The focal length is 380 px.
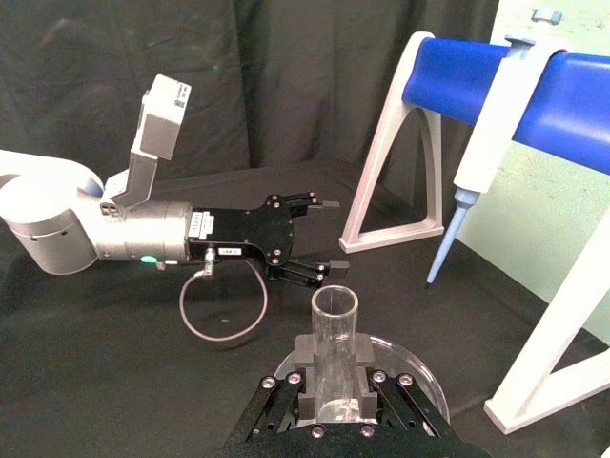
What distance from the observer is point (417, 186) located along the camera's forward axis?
0.896 meters

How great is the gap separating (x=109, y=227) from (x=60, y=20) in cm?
45.0

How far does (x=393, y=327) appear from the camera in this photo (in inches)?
16.30

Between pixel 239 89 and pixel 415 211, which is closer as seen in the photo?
pixel 415 211

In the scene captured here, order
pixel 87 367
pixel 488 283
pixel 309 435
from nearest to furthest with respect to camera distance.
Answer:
pixel 309 435, pixel 87 367, pixel 488 283

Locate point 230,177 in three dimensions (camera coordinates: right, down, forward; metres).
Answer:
(-0.148, -0.104, 0.750)

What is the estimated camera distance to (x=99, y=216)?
317 millimetres

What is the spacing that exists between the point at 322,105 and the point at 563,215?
1.673 ft

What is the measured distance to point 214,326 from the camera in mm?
402

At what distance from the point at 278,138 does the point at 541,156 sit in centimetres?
51.8

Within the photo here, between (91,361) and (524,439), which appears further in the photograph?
(91,361)

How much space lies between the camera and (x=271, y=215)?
1.216 feet

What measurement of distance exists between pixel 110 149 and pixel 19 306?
0.354 metres

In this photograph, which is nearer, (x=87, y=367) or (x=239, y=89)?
(x=87, y=367)

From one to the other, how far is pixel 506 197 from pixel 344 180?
1.204ft

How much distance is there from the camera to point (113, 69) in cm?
61.9

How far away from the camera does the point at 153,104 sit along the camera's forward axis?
23.7cm

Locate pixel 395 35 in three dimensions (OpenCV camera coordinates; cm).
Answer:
(17.6, -37.5, 72.2)

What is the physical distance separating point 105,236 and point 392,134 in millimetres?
333

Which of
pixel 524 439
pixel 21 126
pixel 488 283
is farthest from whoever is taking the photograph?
pixel 21 126

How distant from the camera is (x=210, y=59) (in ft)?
2.137

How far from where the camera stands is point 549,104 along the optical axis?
0.920 feet

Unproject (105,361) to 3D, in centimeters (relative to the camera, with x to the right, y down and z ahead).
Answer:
(-19.4, 12.8, 36.3)
